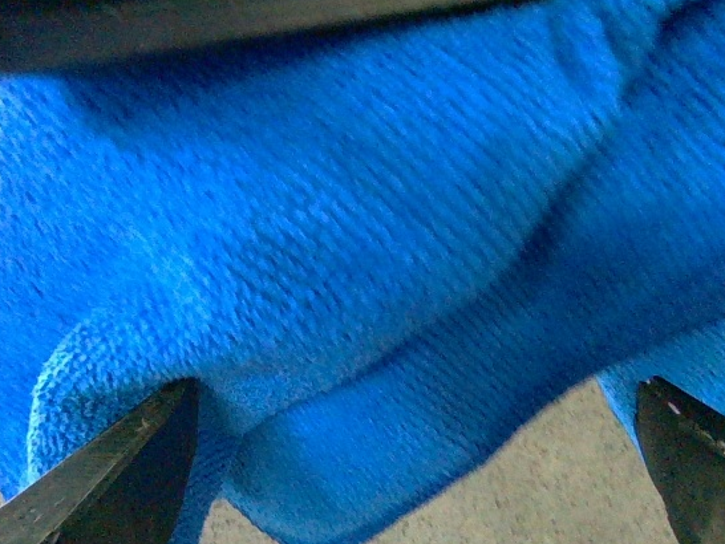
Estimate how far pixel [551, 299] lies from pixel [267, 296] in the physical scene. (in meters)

Looks like 0.047 meters.

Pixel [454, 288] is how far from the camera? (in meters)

Maybe 0.072 meters.

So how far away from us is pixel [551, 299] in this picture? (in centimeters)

The camera is 8.8 centimeters from pixel [551, 299].

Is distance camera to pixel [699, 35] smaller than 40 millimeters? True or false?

False

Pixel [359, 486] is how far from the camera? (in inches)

The depth is 4.6 inches.

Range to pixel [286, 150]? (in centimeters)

Looks like 6.9 centimeters.

